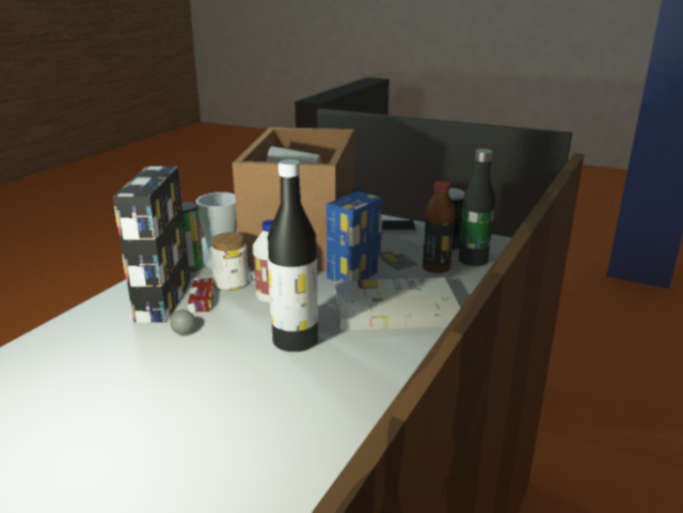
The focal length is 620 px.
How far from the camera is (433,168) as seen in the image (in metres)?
1.690

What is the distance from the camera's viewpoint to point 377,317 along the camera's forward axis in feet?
3.429

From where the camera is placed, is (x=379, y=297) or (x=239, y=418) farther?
(x=379, y=297)

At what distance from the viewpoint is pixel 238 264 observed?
3.789 ft

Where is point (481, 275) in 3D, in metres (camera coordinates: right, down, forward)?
(0.276, 0.037, 1.241)

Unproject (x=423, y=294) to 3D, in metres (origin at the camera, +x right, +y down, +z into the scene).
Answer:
(0.146, 0.068, 1.122)

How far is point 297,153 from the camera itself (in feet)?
4.304

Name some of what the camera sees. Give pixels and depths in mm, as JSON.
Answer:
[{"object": "ball", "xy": [183, 322], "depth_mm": 1005}, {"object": "book", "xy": [395, 304], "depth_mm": 1089}, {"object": "bottle", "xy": [292, 267], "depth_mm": 923}, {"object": "box", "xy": [202, 295], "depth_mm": 1106}]

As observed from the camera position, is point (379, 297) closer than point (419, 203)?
Yes

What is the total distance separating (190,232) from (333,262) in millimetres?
291

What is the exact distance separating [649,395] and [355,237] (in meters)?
1.340

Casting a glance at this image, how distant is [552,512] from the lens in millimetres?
1565

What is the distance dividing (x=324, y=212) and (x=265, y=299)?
0.209m

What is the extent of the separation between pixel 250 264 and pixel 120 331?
0.322m

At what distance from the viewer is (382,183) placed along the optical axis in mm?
1779

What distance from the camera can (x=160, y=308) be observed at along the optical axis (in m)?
1.052

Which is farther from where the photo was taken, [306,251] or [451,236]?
[451,236]

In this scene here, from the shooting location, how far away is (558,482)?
1657mm
